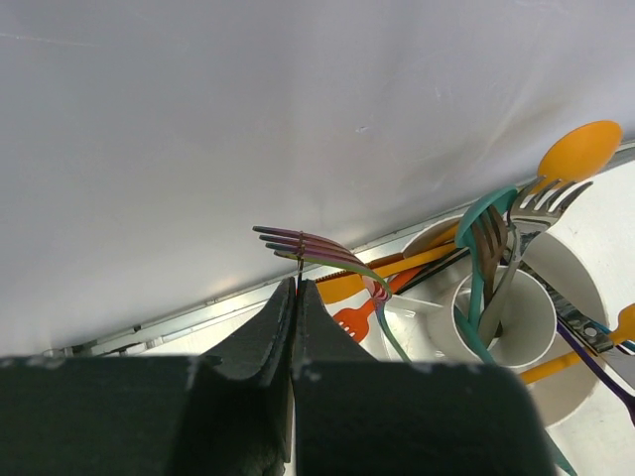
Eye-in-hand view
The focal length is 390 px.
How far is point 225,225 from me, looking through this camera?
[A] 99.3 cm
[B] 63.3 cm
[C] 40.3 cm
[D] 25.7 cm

D

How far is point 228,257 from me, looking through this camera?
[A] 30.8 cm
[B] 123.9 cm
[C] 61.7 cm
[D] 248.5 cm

A

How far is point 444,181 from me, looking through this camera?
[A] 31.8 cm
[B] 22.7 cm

A

